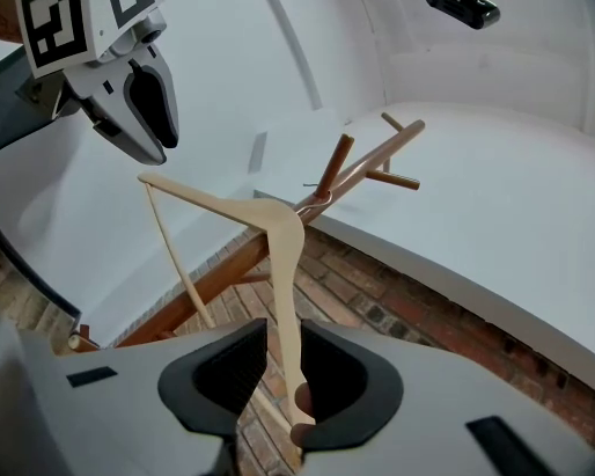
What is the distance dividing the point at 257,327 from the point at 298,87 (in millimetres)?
1224

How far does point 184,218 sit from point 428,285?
0.945 meters

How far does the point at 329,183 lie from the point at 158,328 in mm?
284

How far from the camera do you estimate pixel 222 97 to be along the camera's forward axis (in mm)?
689

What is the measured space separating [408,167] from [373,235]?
34.1 cm

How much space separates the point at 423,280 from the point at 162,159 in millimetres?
496

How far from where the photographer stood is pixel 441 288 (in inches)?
12.00

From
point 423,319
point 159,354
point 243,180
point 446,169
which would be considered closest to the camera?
point 159,354

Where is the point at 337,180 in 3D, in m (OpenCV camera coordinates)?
(0.061, -0.088, 0.256)

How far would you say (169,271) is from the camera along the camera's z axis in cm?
74.1

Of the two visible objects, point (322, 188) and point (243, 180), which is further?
point (243, 180)

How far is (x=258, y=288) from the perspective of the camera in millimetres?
576

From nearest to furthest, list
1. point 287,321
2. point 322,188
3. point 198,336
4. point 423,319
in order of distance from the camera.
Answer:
point 198,336 → point 287,321 → point 322,188 → point 423,319

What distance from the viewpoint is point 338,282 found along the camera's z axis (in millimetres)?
494

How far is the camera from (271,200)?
214 millimetres

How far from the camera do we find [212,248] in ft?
2.723

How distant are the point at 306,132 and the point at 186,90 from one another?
0.665m

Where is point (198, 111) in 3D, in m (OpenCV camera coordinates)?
(-0.478, -0.612, 0.660)

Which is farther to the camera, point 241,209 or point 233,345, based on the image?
point 241,209

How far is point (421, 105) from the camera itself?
3.348ft

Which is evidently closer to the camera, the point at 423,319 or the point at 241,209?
the point at 241,209

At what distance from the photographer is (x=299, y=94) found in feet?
2.878

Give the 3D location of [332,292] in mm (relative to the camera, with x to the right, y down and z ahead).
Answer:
(99, 153, 477)
